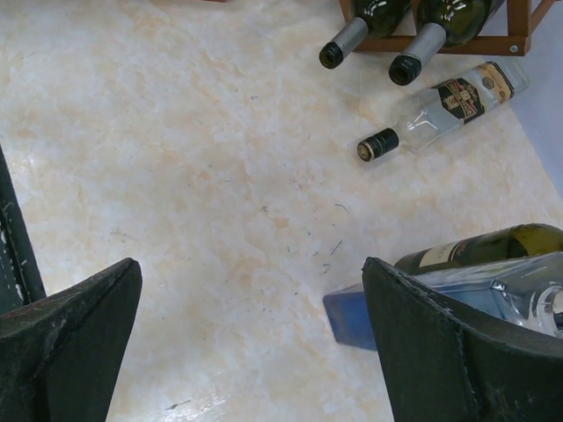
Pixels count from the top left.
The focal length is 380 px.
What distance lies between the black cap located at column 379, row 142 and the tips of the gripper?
about 37.8 cm
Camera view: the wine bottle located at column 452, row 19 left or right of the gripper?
right
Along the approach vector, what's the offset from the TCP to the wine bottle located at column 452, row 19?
about 32.6 cm
